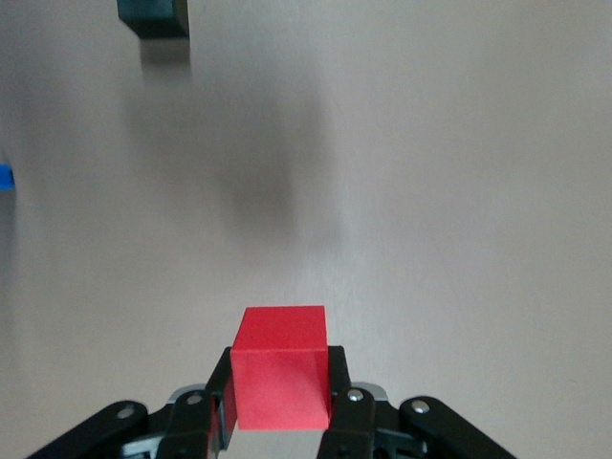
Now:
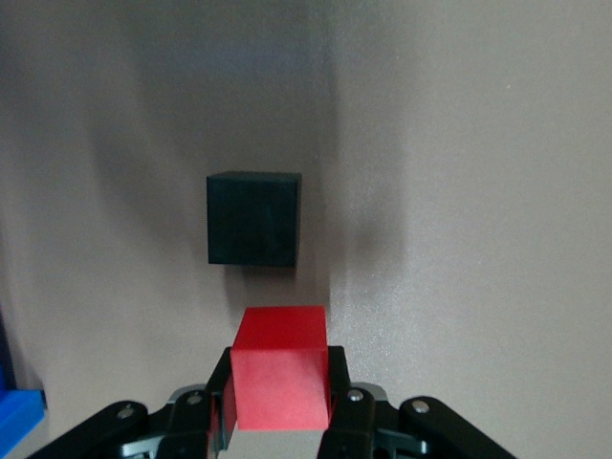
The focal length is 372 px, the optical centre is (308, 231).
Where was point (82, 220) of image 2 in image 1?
[37, 28]
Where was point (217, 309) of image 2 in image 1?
[138, 89]
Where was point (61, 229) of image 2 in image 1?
[22, 36]
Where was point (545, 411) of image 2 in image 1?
[378, 151]
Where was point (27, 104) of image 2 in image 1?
out of view
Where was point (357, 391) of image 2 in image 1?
on the gripper
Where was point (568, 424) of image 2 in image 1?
[395, 160]
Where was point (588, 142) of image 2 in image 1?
out of view
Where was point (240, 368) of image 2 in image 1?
moved
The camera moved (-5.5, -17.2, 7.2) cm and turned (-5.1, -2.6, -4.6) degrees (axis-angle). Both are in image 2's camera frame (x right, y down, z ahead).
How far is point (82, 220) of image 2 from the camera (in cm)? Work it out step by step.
In image 1: (37, 28)
Lens distortion: small
Corrected for the turn = (37, 28) rotated by (5.1, 2.6, 4.6) degrees = (66, -31)
Shift in y = -31 - 220 = -251 px
Pixels from centre = -31 - 231 = -262 px
Depth = (focal length × move down - pixels from centre × move ahead) / shift = (372 × (-17.2) - (-262) × 7.2) / (-251) = (-6398.4 - (-1886.4)) / (-251) = -4512 / (-251) = 18.0 cm
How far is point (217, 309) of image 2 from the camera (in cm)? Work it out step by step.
In image 1: (138, 89)
Lens distortion: small
Corrected for the turn = (138, 89) rotated by (5.1, 2.6, 4.6) degrees = (165, 40)
Shift in y = 40 - 309 = -269 px
Pixels from centre = 40 - 231 = -191 px
Depth = (focal length × move down - pixels from centre × move ahead) / shift = (372 × (-17.2) - (-191) × 7.2) / (-269) = (-6398.4 - (-1375.2)) / (-269) = -5023.2 / (-269) = 18.7 cm
